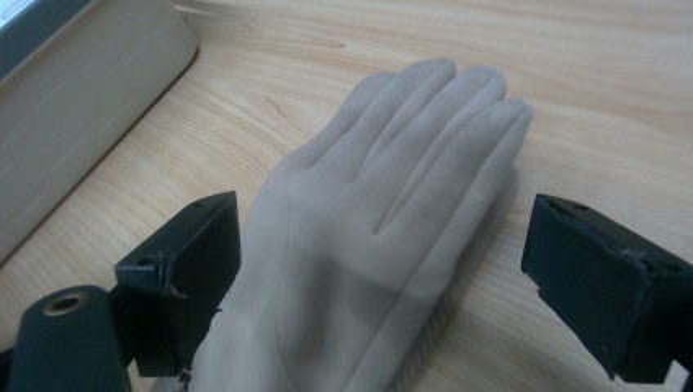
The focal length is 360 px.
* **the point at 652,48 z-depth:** 17.0 centimeters.
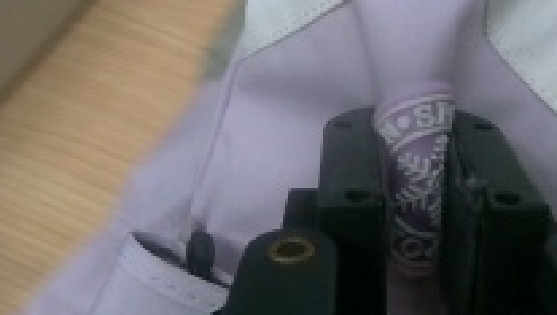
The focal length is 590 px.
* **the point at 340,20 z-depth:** 10.5 centimeters.
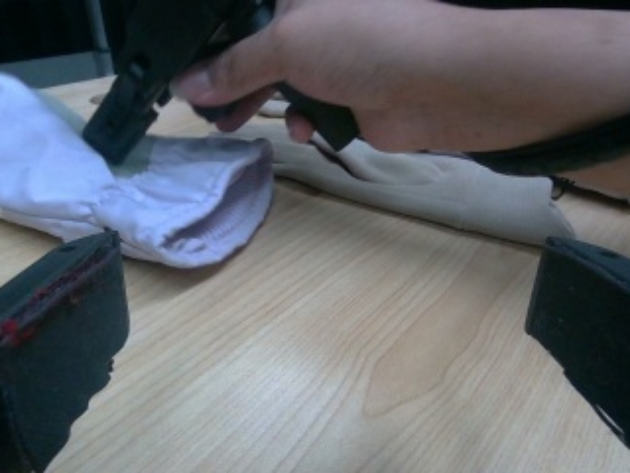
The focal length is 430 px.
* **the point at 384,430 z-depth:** 14.3 centimeters.
